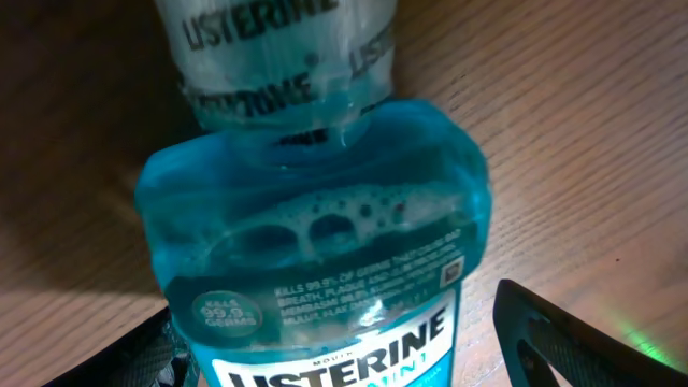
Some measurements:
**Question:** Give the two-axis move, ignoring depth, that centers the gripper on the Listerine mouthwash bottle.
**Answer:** 4 mm left and 44 mm up

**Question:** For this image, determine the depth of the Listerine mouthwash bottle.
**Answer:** 58 mm

